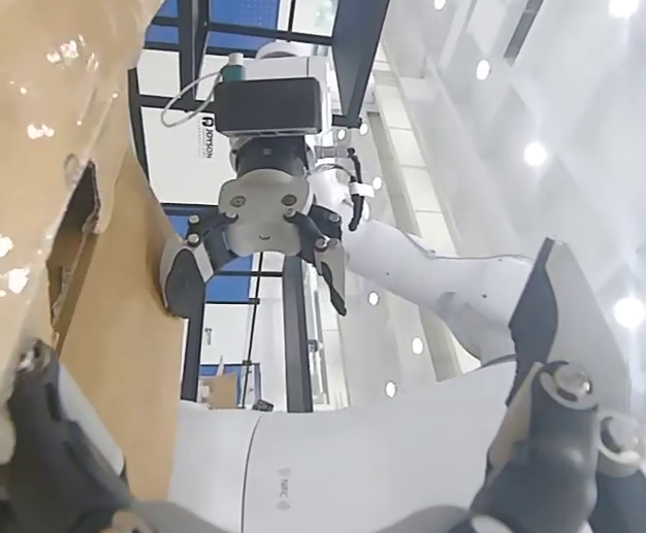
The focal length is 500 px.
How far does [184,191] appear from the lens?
12.982 ft

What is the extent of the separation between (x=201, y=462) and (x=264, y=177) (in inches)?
12.69

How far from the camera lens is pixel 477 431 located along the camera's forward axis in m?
0.508

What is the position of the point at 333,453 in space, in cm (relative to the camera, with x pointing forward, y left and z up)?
(53.1, -1.1, -19.3)

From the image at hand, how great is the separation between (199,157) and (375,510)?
11.744ft

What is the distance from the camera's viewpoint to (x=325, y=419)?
581 mm

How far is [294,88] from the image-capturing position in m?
0.292

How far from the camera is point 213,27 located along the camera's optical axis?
1.179 metres

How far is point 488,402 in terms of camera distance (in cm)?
52.1

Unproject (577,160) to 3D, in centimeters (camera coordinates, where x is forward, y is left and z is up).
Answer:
(458.7, -236.9, 98.6)

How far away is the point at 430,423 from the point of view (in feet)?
1.755

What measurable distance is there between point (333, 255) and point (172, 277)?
0.111 m

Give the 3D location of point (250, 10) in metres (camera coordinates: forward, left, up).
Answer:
(2.938, 0.453, 1.596)

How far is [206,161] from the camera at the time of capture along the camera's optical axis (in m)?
3.776

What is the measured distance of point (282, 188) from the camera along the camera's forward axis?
36.6 centimetres
